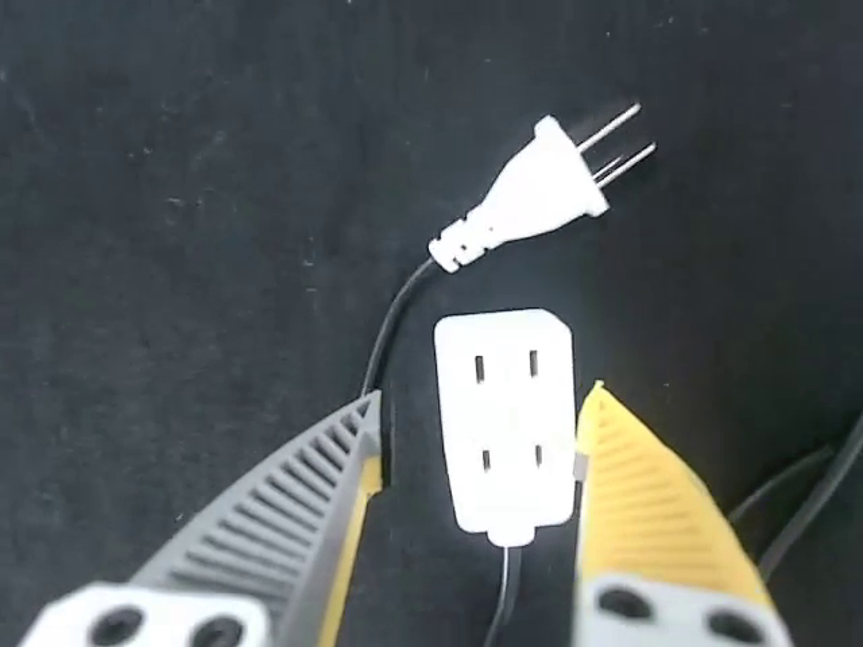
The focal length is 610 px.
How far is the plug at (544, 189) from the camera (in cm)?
13.5
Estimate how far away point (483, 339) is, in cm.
12.6
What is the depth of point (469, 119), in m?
0.140
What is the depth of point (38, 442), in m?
0.154
